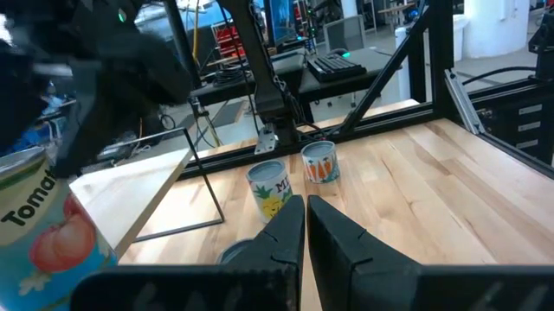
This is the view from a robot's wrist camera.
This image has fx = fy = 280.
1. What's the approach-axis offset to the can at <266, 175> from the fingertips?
Approximately 0.307 m
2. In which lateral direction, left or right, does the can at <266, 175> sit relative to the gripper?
Left
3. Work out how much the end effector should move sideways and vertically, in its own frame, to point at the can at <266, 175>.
Left 0.032 m, down 0.120 m
